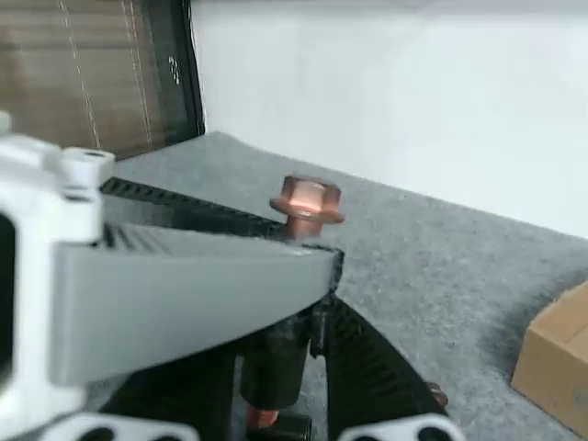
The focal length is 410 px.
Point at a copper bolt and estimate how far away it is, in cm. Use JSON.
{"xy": [309, 199], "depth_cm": 12.2}
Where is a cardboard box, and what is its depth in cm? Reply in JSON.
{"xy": [549, 376], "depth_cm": 24.0}
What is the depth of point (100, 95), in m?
0.677
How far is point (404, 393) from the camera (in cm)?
8.4
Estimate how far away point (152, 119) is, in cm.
74.4
